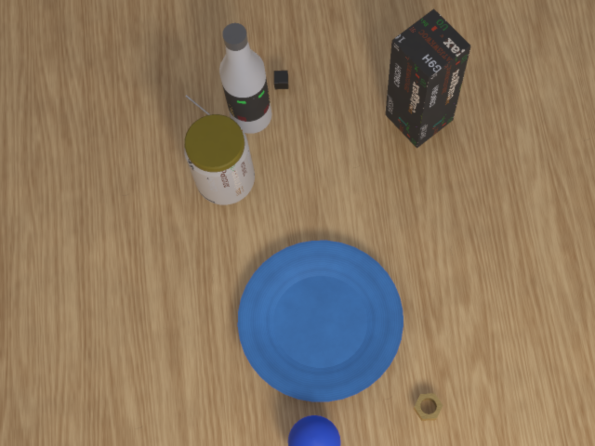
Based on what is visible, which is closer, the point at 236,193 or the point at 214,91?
the point at 236,193

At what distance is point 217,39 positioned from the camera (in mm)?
1484

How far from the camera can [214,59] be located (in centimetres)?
147.3

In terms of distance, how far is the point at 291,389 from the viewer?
128.9cm

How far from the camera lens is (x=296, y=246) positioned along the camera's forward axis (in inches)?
53.25

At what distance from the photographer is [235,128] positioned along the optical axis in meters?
1.289

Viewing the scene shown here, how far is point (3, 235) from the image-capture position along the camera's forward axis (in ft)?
4.577

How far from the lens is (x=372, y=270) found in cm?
133.9

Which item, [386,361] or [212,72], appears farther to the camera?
[212,72]

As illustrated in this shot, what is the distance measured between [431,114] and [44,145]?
0.560 metres

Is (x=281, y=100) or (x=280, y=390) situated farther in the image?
(x=281, y=100)

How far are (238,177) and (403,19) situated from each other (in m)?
0.376

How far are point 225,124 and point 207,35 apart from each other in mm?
251

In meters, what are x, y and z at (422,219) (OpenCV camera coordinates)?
(0.174, -0.005, 1.375)

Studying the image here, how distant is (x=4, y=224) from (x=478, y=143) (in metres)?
0.682

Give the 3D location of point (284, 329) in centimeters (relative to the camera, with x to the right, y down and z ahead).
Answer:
(-1.8, 14.3, 132.8)

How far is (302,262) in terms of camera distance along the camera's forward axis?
4.431ft
